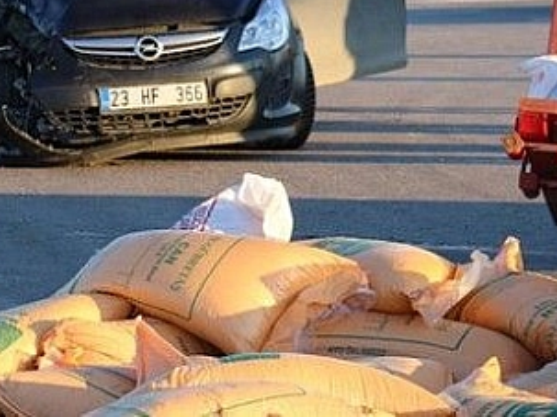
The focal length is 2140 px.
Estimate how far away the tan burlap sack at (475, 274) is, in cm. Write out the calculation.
Endpoints: (416, 310), (521, 245)
Actual size ≈ 36.9 cm
Size in pixels = √((521 - 416)² + (310 - 245)²) = 123 px
Depth = focal length · actual size / size in pixels = 2140 · 36.9 / 123 = 642.0 cm
